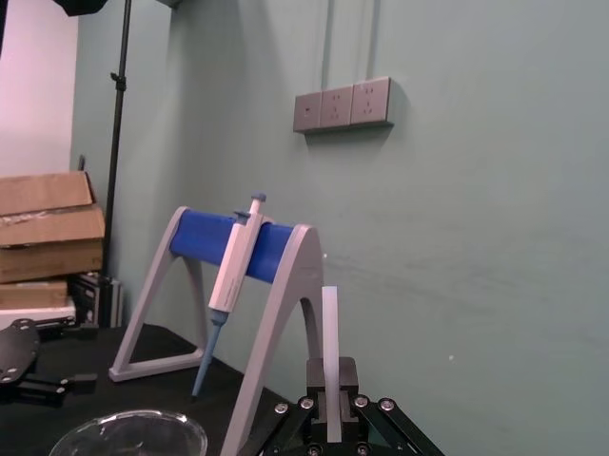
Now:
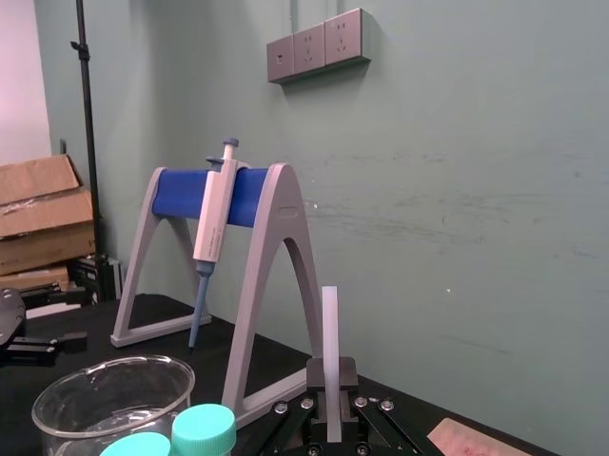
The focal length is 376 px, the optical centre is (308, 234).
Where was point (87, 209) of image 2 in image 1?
[96, 227]
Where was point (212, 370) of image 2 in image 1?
[210, 418]
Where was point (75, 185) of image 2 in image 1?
[89, 202]
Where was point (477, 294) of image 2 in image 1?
[480, 366]
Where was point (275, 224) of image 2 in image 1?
[294, 284]
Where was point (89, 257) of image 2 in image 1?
[91, 274]
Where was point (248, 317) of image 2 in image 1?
[258, 372]
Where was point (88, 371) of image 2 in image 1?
[99, 422]
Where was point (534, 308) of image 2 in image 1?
[537, 387]
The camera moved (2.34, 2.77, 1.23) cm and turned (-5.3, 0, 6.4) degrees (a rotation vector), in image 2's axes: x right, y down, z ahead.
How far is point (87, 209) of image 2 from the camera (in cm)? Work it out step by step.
In image 1: (96, 227)
Lens distortion: small
Without the rotation = (96, 227) rotated by (5.3, 0, -6.4) degrees = (94, 216)
Parallax in x = 94 - 87 = 7 px, too small to triangulate
Depth ~ 159.5 cm
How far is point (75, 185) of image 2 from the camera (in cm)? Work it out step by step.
In image 1: (89, 202)
Lens distortion: small
Without the rotation = (89, 202) rotated by (5.3, 0, -6.4) degrees = (83, 192)
Parallax in x = 83 - 75 = 8 px, too small to triangulate
Depth ~ 158.7 cm
